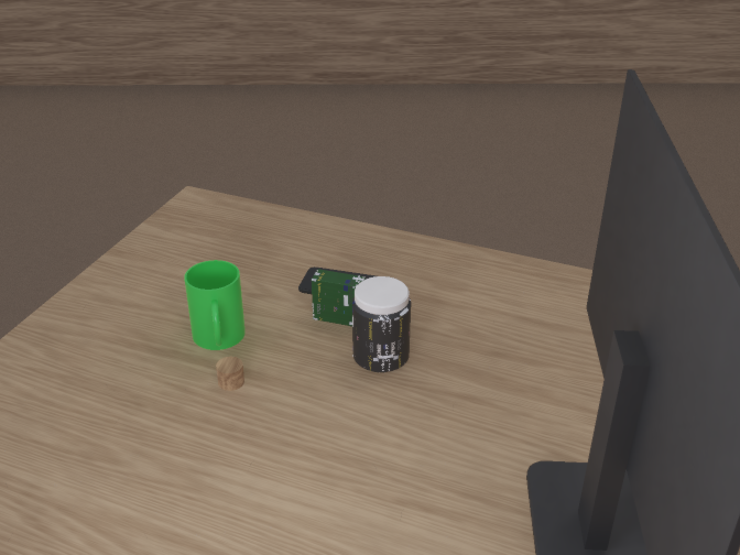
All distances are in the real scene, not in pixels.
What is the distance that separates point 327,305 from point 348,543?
0.428 m

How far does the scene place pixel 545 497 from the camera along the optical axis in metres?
1.067

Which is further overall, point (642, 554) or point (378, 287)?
point (378, 287)

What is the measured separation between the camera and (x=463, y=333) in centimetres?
135.1

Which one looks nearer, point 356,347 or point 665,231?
point 665,231

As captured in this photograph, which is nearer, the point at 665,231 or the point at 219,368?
the point at 665,231

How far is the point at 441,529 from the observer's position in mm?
1038

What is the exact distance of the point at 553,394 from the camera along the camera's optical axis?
1.235m

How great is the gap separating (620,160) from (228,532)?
0.625 metres

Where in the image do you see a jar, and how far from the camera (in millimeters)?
[381,324], 1216 millimeters

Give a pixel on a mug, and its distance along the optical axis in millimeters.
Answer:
[215,306], 1247 millimeters

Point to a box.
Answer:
(334,296)

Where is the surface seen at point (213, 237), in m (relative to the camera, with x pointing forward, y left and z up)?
(1.582, 0.282, 0.072)

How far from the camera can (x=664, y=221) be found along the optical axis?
82.5 centimetres

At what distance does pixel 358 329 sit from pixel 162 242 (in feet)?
1.635

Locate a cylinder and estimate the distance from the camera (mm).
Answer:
[230,373], 1222 mm

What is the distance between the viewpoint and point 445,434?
1.169 meters

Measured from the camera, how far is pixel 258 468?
43.95 inches

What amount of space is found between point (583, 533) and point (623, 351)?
0.264 m

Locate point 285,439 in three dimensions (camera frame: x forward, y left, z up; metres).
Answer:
(1.159, 0.111, -0.214)

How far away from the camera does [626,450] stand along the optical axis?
915 millimetres
